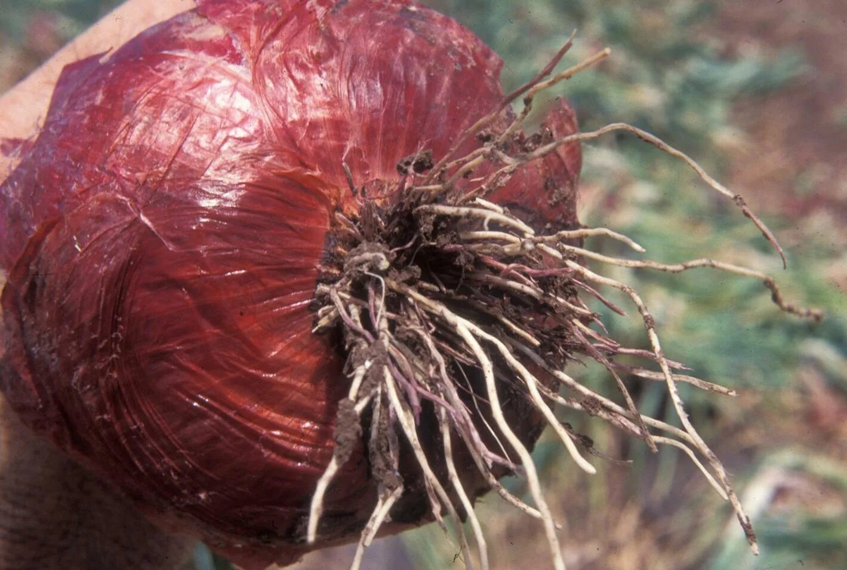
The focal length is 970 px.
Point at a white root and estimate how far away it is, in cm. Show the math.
Location: (677, 397)
Edge pixels: (567, 260), (758, 549)
Size in pixels = √((758 − 567)² + (549 − 260)²) = 346 px
True size ≈ 5.2 cm
Depth = focal length × true size ÷ size in pixels = 970 × 5.2 ÷ 346 = 14.6 cm
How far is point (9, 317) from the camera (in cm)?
16.1
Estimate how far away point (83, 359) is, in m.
0.150
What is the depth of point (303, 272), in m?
0.149
